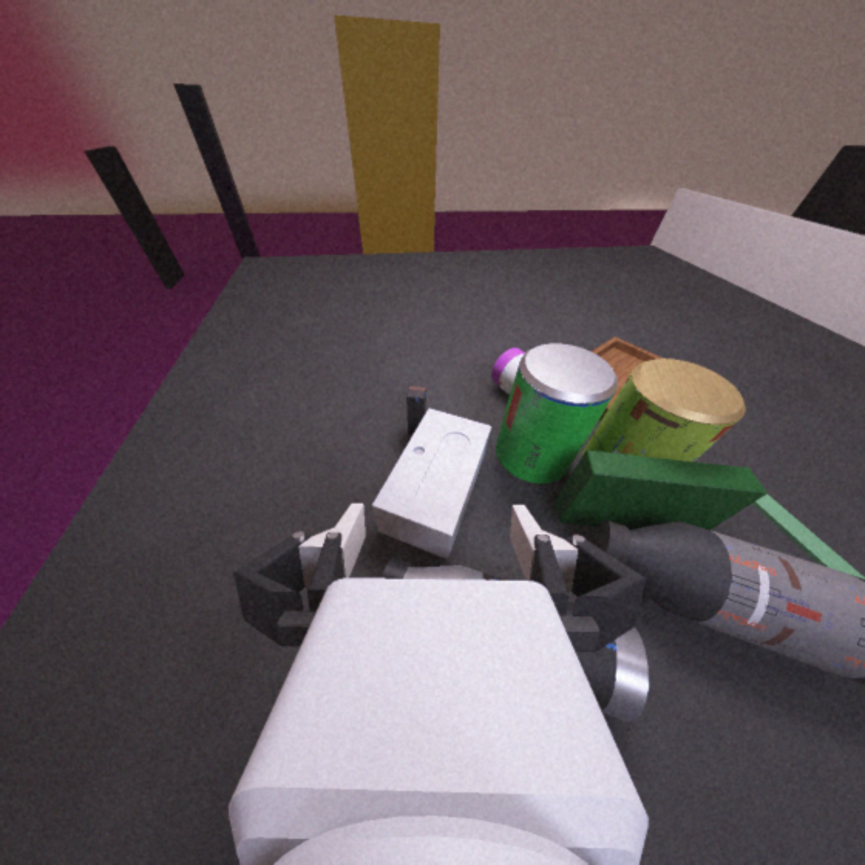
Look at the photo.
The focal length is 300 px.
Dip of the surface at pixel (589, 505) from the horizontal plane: 90°
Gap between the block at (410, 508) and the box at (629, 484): 0.073 m
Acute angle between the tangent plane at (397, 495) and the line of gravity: 90°
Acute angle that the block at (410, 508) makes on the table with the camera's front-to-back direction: 19°
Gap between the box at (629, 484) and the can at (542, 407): 0.016 m
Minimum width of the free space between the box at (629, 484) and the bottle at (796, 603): 0.009 m
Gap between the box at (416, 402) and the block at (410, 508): 0.005 m
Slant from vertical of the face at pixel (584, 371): 90°
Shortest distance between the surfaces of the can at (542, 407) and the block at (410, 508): 0.011 m
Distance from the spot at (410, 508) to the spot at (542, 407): 0.123 m
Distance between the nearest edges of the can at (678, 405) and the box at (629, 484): 0.005 m
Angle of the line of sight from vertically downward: 43°
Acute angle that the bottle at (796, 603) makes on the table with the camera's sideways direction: 21°
